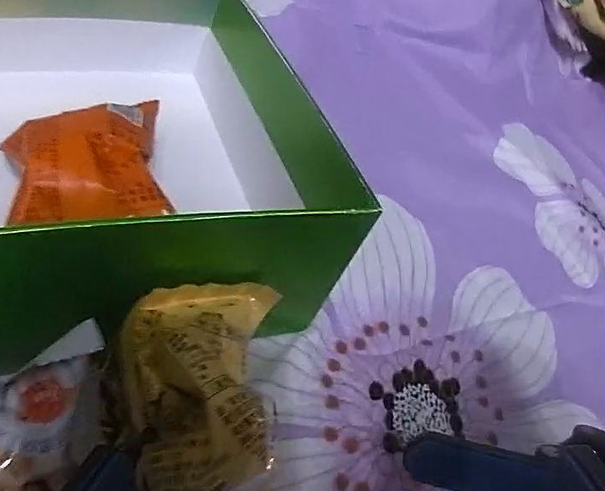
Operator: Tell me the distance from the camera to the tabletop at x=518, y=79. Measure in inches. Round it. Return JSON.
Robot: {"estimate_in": 24}
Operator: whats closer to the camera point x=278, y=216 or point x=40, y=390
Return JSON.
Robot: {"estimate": "point x=40, y=390"}
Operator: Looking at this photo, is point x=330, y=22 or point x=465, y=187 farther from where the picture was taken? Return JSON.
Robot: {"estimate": "point x=330, y=22"}
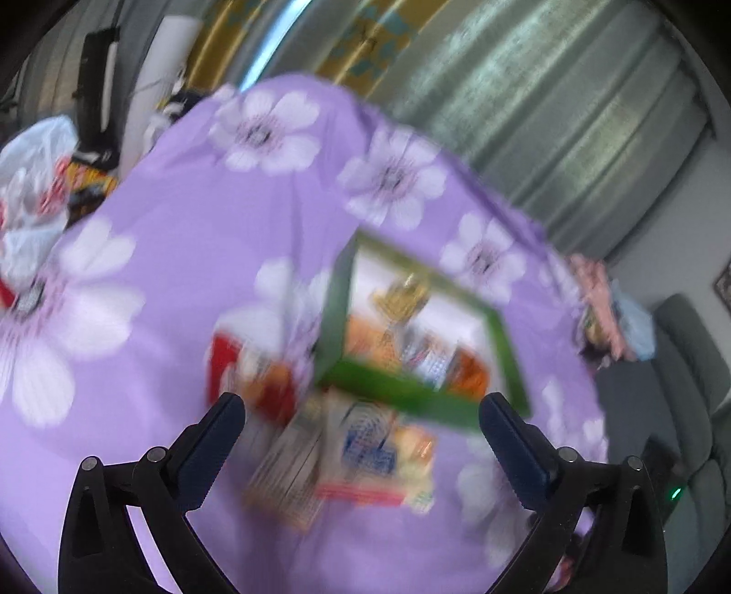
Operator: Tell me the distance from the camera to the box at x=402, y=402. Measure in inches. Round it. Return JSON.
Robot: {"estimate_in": 10}
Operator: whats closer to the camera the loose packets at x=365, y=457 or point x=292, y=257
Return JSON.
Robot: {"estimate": "loose packets at x=365, y=457"}
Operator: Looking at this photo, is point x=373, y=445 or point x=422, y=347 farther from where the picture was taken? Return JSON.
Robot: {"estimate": "point x=422, y=347"}
